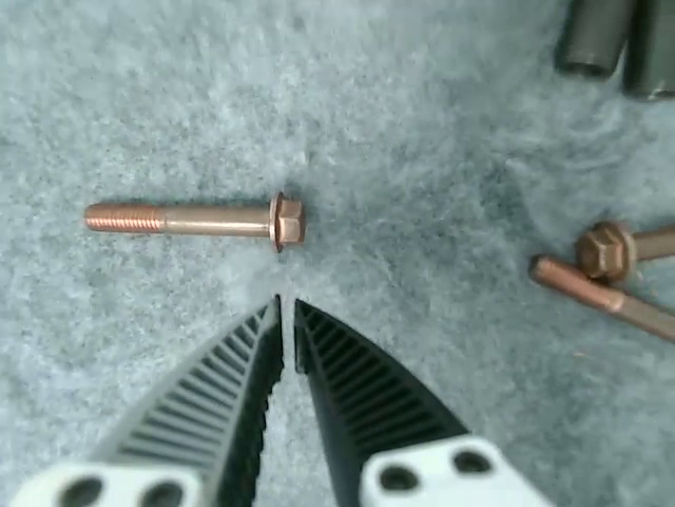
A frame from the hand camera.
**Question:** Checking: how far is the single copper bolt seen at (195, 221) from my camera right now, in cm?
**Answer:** 15.9 cm.

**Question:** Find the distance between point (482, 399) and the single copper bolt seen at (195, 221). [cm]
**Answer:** 11.8 cm.

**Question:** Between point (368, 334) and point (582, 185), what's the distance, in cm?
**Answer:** 9.0 cm.

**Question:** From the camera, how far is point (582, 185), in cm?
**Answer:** 16.4 cm.

